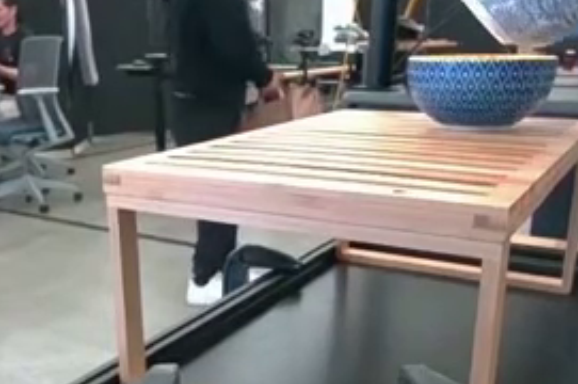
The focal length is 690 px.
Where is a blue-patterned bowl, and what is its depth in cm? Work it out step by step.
Position in the image: (480, 86)
Endpoints: (408, 90), (549, 90)
Span in pixels = 549 - 408 = 141 px
Actual span ≈ 10.9 cm
Distance = focal length × actual span / span in pixels = 690 × 10.9 / 141 = 53.3 cm
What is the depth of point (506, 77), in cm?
52.6
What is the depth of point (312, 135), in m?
0.572
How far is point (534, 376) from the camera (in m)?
0.519
